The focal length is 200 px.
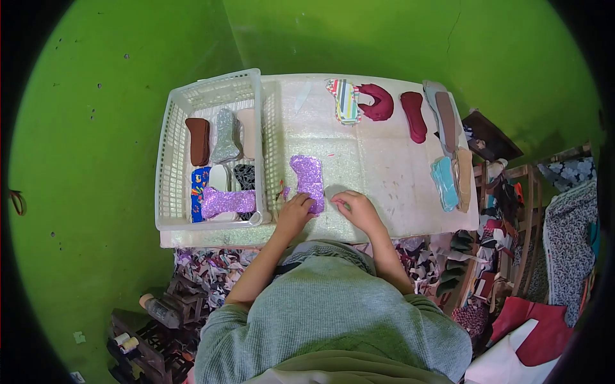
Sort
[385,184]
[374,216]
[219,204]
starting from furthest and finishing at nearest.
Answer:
[385,184], [219,204], [374,216]

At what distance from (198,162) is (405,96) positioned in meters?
0.738

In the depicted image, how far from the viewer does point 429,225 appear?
1.856 ft

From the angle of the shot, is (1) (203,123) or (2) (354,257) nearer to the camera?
(2) (354,257)

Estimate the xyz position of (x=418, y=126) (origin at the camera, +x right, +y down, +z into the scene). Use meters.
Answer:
(0.366, -0.219, 0.585)

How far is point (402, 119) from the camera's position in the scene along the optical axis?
0.621 meters

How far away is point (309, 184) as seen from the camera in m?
0.556

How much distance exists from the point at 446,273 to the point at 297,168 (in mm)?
1167

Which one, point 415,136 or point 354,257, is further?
point 415,136

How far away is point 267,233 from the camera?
1.791ft

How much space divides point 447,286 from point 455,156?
92.3 centimetres

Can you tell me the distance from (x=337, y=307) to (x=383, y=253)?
0.210 metres

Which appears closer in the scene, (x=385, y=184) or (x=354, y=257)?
(x=354, y=257)

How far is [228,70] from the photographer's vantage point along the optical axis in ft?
3.333

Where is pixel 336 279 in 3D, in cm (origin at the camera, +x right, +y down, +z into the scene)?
(3.4, 12.8, 26.1)

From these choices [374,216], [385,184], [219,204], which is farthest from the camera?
[385,184]

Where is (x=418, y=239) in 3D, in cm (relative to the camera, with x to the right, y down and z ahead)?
(69.7, 32.5, 112.8)

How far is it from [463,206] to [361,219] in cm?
44.0

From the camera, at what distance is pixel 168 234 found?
0.512m

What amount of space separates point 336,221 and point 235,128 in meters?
0.423

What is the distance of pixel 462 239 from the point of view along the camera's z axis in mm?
1009

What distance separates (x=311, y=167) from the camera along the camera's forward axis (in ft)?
1.864

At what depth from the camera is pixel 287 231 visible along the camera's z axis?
442 mm
